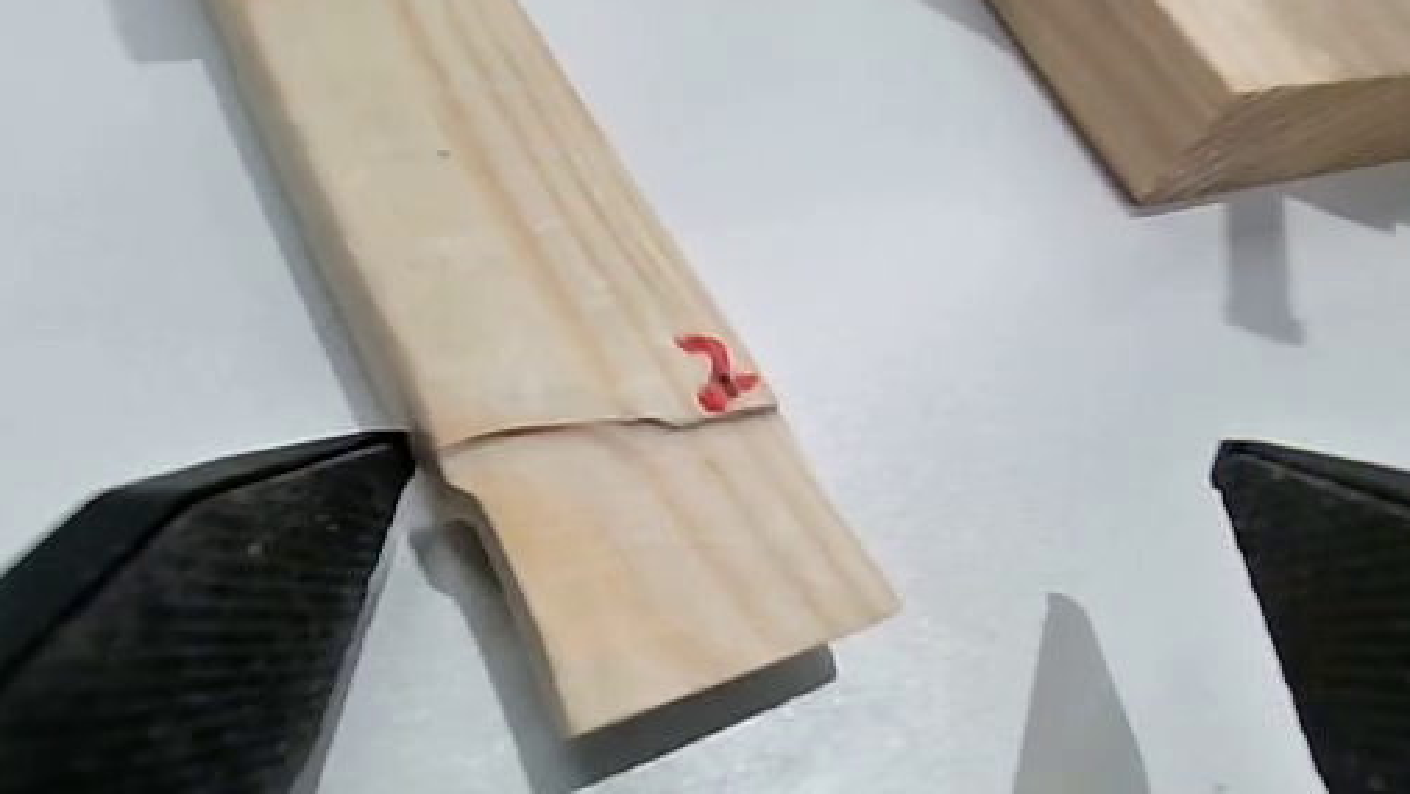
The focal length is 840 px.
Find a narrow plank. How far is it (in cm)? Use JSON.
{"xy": [522, 302], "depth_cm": 10.8}
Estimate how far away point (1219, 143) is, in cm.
16.0
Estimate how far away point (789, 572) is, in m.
0.102
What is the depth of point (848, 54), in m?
0.172
